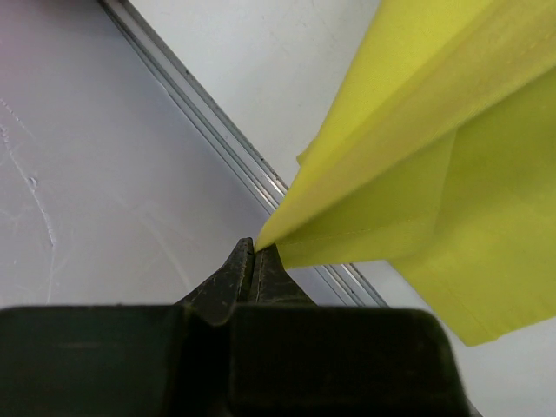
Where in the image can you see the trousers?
(347, 218)

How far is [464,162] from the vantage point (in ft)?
0.644

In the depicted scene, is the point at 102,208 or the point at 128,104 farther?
the point at 128,104

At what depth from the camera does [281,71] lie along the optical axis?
0.240 meters

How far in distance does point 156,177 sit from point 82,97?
8.7 centimetres

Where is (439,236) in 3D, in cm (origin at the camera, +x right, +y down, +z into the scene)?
(11.2, 1.7, 22.7)

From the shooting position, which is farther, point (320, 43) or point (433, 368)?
point (320, 43)

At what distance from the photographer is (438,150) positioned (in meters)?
0.191

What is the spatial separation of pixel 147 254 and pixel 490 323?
0.245 meters

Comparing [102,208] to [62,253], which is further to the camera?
[102,208]

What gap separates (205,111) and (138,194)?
98 mm

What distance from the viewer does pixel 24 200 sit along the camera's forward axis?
20.8 cm

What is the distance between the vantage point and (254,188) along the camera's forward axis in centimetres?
32.8

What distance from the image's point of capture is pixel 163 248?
257 millimetres

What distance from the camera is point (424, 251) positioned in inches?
9.30

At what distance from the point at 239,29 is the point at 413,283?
0.224 m

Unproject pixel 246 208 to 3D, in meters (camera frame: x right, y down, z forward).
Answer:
(-0.024, -0.004, 0.331)

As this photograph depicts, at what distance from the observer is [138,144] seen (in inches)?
11.42
